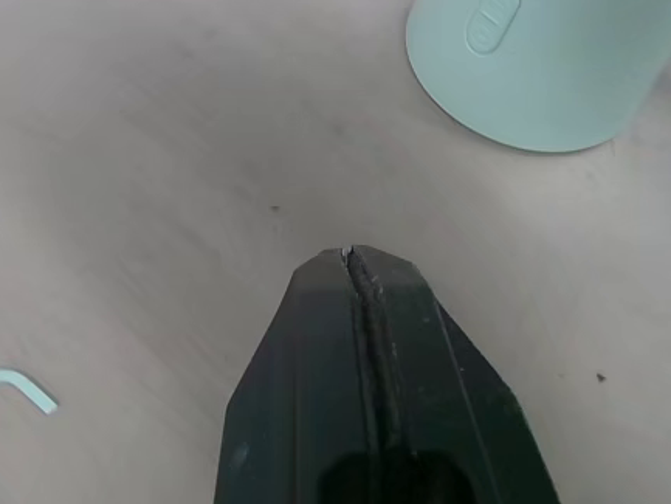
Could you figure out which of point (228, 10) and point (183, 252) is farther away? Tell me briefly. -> Point (228, 10) is further away.
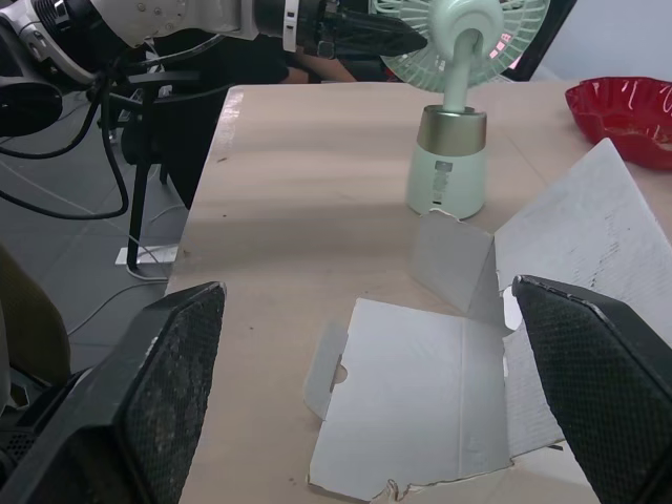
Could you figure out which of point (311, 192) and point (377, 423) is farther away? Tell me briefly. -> Point (311, 192) is further away.
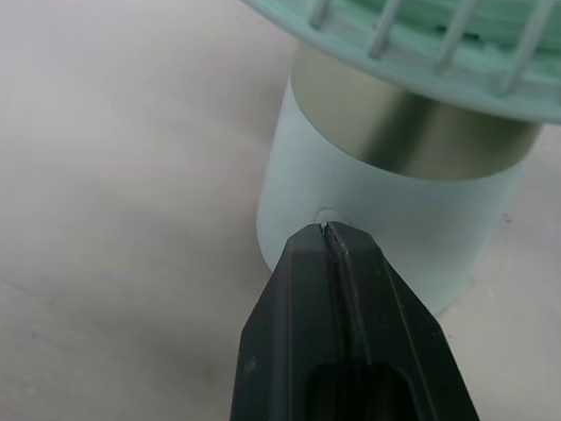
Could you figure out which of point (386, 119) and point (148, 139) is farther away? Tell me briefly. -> Point (148, 139) is further away.
